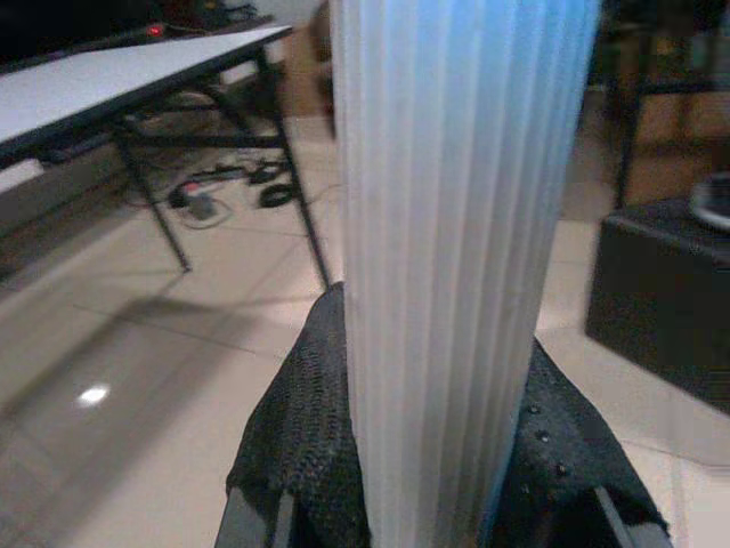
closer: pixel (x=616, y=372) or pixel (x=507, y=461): Pixel (x=507, y=461).
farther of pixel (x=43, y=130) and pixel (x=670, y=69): Pixel (x=670, y=69).
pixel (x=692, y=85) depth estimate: 35.4 inches.
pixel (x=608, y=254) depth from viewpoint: 34.9 inches.
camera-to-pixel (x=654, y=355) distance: 35.2 inches.
